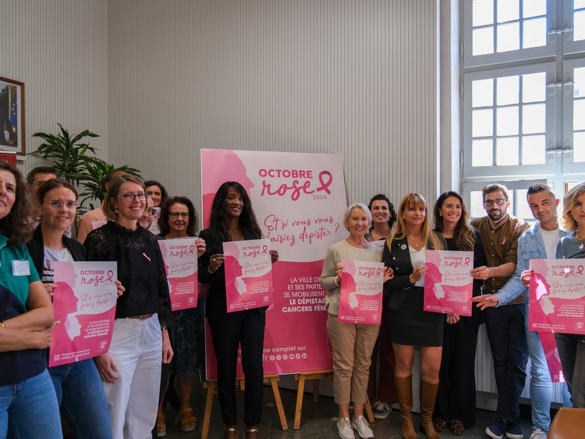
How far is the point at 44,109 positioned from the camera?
156 inches

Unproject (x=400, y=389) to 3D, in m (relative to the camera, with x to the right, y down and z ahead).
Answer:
(0.70, 1.10, 2.84)

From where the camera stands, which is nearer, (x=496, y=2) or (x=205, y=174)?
(x=205, y=174)

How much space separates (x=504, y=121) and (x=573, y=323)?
1952 millimetres

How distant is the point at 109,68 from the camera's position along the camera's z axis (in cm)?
462

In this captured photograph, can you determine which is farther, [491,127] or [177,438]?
[491,127]

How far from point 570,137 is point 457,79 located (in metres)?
0.98

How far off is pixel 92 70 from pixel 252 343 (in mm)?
3467

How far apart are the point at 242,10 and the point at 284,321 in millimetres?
2864

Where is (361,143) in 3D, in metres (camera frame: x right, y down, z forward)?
(0.57, -0.63, 3.63)

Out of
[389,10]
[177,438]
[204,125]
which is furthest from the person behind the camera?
[204,125]

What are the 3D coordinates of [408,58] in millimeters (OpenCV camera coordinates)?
(919, -1285, 3483)

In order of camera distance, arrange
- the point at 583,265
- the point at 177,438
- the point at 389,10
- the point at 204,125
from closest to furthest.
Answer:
the point at 583,265 → the point at 177,438 → the point at 389,10 → the point at 204,125

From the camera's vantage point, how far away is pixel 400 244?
2825 millimetres

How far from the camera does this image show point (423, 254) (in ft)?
9.11

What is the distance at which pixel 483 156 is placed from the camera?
12.2 ft

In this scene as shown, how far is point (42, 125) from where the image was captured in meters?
3.94

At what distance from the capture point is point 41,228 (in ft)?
5.70

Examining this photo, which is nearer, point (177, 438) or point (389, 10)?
point (177, 438)

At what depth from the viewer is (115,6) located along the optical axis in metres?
4.60

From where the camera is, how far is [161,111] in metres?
4.37

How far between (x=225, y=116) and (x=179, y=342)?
7.05ft

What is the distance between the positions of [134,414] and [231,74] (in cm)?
306
